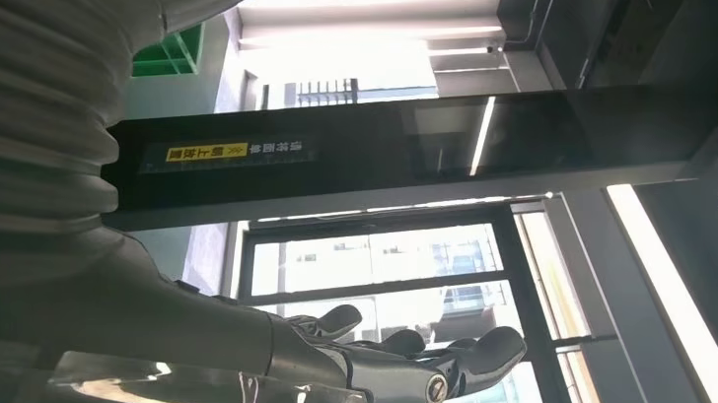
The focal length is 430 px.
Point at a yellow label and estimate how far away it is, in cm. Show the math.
Pixel: (213, 152)
Edge pixels: (166, 155), (247, 149)
Span in pixels = √((247 − 166)² + (155 − 149)²) = 81 px
Actual span ≈ 8.6 cm
Depth = focal length × actual span ÷ span in pixels = 430 × 8.6 ÷ 81 = 45.7 cm
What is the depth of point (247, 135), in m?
0.472
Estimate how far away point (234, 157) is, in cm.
45.8
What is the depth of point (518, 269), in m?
2.873
